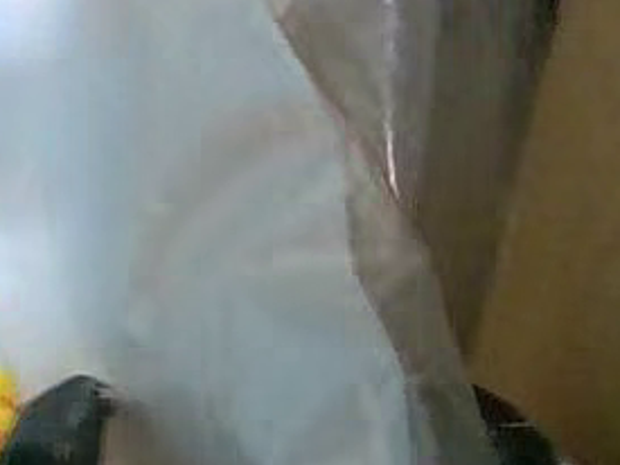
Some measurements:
<question>Give me the depth of the spot at 411,357.</question>
<answer>100 millimetres.</answer>
<question>ok so the spot at 303,398 and the spot at 386,278, which one is further away from the camera in this shot</question>
<answer>The spot at 386,278.</answer>
<question>From the camera, how far is the spot at 98,5?</question>
<answer>133 millimetres.</answer>
